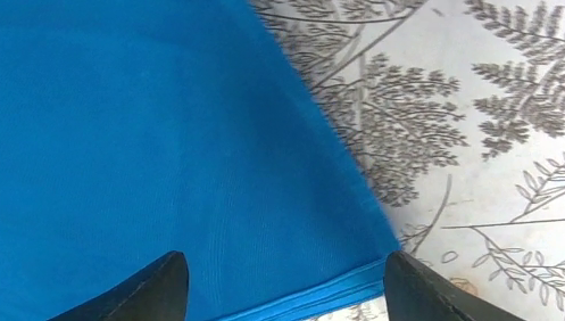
Q1. What's the z-distance of point (115, 145) from the camera?
A1. approx. 8.8 inches

Q2. From where this photo was taken, how far away is point (304, 14)?
A2. approx. 6.9 inches

Q3. From where the camera is, is point (554, 9) the more distant one compared to point (190, 32)? Write 1 for yes and 0 for no.
A3. 0

Q4. Judging from the image, how far is point (371, 250) from point (528, 276)?
A4. approx. 2.4 inches

Q5. In this photo, does point (371, 250) lie less than 10 inches from the point the shot was taken from? Write 1 for yes and 0 for no.
A5. 1

Q6. Estimate how far from the lens point (360, 318) is.
A6. approx. 8.6 inches

Q7. In this picture, how far from the camera is point (528, 276)?
A7. approx. 7.3 inches

